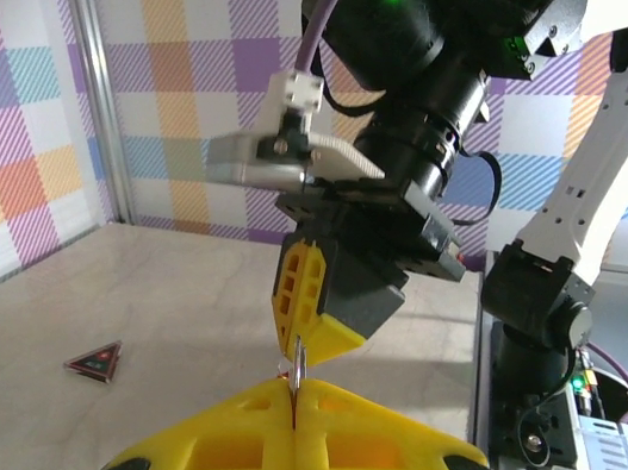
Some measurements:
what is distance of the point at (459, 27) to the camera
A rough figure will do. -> 26 centimetres
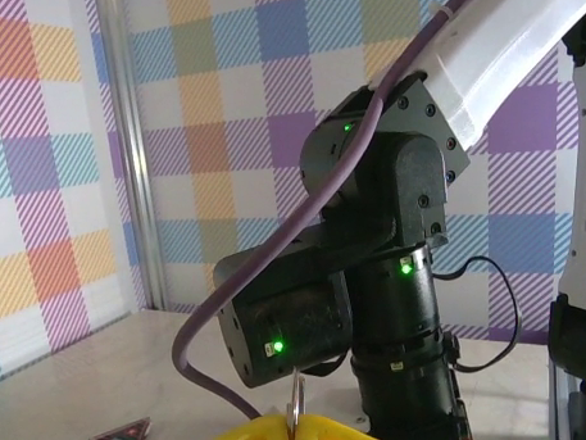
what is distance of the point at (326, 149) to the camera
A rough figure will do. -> 28 centimetres
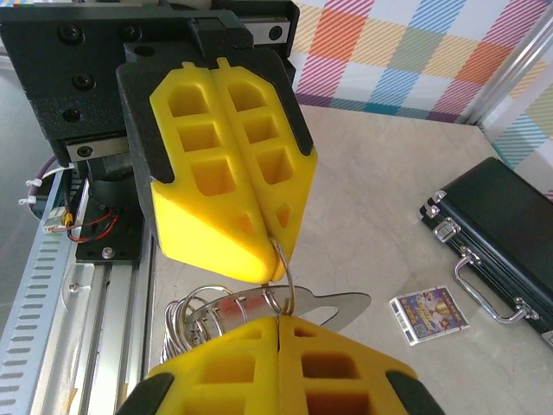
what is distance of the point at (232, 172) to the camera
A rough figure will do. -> 9 centimetres
